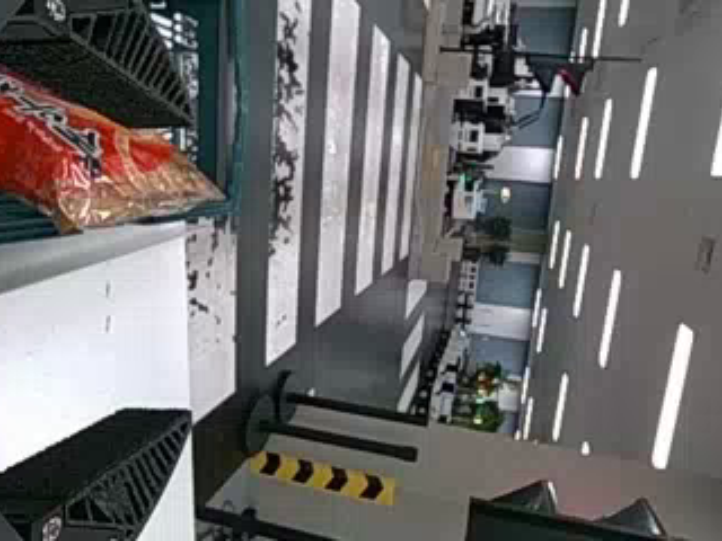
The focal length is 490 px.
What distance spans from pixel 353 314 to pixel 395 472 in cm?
182.6

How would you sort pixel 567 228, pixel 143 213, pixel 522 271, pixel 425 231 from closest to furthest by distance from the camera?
pixel 143 213, pixel 425 231, pixel 567 228, pixel 522 271

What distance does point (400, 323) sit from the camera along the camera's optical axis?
655.4 centimetres

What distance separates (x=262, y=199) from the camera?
7.993 ft

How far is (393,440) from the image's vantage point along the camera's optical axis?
3030mm

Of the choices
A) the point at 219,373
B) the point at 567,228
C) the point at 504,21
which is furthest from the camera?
the point at 567,228

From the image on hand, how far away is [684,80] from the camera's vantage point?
14.684ft

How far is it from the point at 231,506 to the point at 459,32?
19.092ft

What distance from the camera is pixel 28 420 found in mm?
460

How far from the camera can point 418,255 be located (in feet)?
21.90

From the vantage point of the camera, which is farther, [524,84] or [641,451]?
[524,84]

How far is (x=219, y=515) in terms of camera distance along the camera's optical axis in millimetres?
1836

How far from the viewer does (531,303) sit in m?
12.89

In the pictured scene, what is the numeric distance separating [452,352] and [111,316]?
11.05 m

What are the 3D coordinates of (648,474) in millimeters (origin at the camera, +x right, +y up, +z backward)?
(1634, -1161, -2706)

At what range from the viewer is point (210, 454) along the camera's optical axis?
225.3 cm

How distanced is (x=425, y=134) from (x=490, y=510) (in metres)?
5.58

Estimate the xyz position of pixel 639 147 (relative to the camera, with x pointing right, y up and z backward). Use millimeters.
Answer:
(3271, 1446, -5593)

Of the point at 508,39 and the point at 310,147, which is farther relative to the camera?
the point at 508,39

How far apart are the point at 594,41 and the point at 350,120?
26.565ft

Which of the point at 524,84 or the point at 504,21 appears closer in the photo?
the point at 504,21

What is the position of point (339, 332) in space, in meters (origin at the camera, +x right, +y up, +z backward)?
(-0.169, -0.500, -3.965)

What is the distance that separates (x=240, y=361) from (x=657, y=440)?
3.49 metres
